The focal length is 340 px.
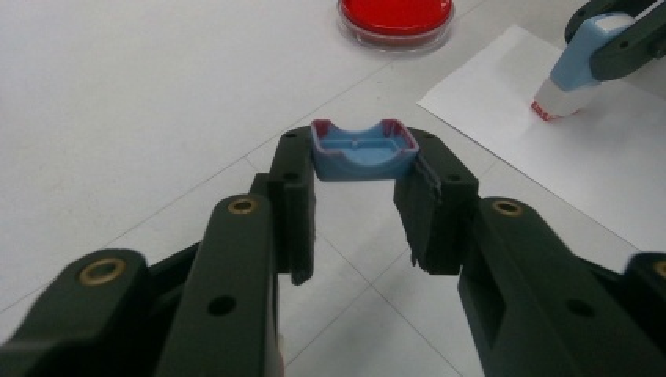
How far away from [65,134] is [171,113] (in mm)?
59

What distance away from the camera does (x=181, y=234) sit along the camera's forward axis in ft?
0.51

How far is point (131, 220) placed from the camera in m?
0.16

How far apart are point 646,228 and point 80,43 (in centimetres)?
35.0

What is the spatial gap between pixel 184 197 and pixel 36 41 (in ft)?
0.62

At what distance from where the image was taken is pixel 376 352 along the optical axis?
12.6 centimetres

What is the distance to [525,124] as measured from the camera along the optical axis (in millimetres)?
187

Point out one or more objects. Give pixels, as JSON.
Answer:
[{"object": "blue cap", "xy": [362, 148]}]

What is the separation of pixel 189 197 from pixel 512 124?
0.17 meters

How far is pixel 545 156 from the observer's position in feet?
0.57

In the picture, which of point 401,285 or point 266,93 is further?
point 266,93

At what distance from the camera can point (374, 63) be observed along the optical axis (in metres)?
0.22

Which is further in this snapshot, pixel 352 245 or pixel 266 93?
pixel 266 93

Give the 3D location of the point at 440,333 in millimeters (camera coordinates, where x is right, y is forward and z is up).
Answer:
(41, 129, -55)

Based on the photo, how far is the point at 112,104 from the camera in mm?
202

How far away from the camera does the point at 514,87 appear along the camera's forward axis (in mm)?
204

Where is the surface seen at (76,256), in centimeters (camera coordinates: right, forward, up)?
(-11.3, 14.8, -3.0)

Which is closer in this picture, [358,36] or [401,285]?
[401,285]
